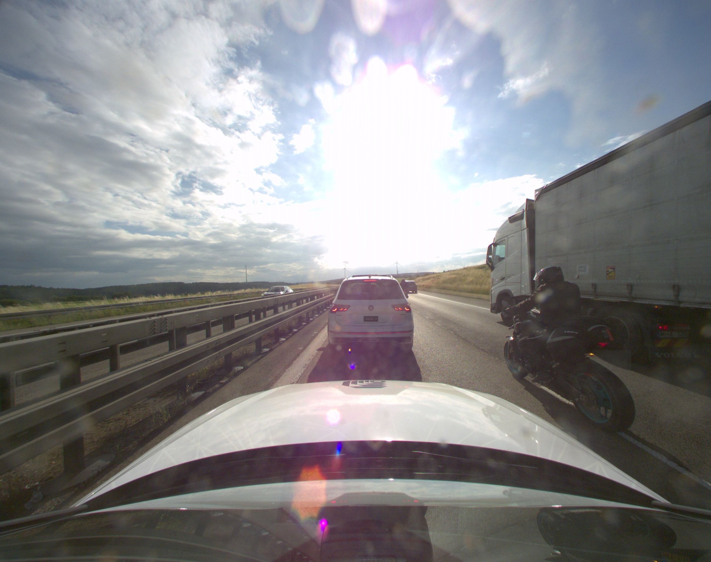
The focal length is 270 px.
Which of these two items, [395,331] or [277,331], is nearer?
[395,331]

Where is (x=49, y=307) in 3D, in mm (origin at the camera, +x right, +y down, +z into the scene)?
(-16154, 1449, 13804)

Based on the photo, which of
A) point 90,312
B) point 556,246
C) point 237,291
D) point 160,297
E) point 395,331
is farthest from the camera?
point 237,291

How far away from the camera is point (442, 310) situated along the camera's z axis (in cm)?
1326

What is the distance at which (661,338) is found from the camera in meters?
2.27

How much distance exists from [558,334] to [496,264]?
23.4 feet

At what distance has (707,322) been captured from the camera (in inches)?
162

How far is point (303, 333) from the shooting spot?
8.06 meters

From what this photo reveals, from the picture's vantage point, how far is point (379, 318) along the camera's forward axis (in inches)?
202

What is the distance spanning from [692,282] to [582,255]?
1.95m

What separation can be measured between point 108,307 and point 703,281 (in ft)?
80.9

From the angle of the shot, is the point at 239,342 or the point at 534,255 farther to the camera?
the point at 534,255

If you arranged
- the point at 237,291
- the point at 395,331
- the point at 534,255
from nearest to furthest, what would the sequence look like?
the point at 395,331 → the point at 534,255 → the point at 237,291

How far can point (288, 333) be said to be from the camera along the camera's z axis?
8532 mm

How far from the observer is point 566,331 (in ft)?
9.74

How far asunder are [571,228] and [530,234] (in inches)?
66.2

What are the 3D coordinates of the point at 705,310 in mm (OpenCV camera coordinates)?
(5706, 512, 4401)

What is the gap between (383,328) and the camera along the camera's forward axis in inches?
207

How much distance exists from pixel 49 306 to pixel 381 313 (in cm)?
1868

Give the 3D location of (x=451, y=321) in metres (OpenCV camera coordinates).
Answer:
(3.31, 1.51, 9.72)

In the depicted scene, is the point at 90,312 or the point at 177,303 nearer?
the point at 90,312

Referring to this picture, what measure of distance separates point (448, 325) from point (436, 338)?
2148 millimetres

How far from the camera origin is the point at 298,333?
834 cm
